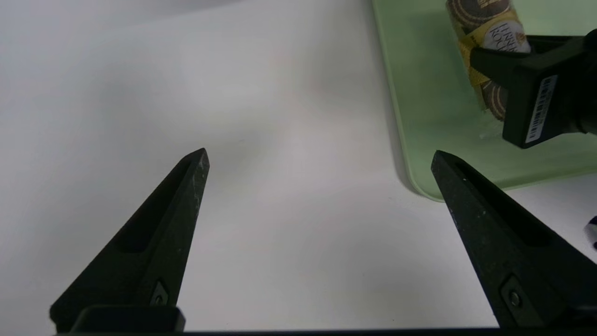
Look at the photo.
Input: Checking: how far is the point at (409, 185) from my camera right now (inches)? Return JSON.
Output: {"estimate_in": 11.1}
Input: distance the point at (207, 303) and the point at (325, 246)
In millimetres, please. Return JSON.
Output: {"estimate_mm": 127}
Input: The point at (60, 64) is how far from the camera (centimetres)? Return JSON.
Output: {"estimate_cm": 28.9}
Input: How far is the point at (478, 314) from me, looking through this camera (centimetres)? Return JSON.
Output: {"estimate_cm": 28.2}
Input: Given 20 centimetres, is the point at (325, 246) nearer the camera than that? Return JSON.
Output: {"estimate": false}
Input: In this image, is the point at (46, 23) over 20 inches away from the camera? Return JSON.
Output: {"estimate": false}
